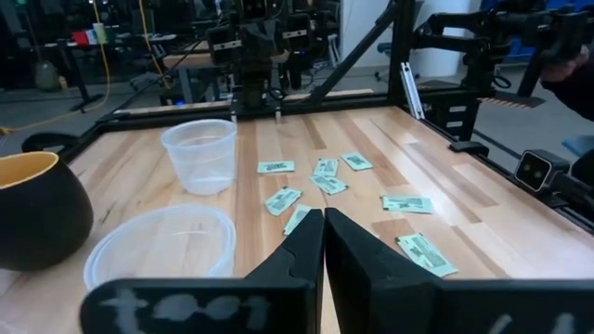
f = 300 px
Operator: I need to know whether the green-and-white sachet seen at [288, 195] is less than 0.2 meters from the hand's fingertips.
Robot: no
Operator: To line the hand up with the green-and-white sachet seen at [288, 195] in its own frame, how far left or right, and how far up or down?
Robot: left 0.027 meters, then down 0.127 meters
